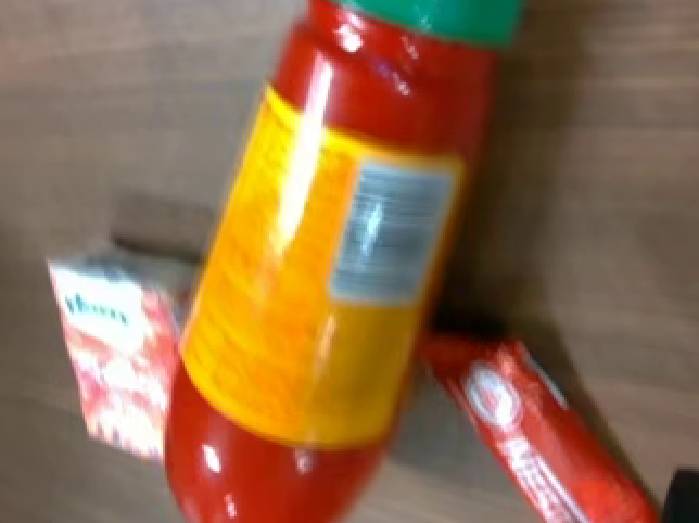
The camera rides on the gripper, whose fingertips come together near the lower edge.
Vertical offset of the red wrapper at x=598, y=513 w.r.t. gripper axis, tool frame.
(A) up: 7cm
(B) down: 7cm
B
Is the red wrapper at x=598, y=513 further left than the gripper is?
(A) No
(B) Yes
A
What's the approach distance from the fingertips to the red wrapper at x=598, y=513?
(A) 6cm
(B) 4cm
A
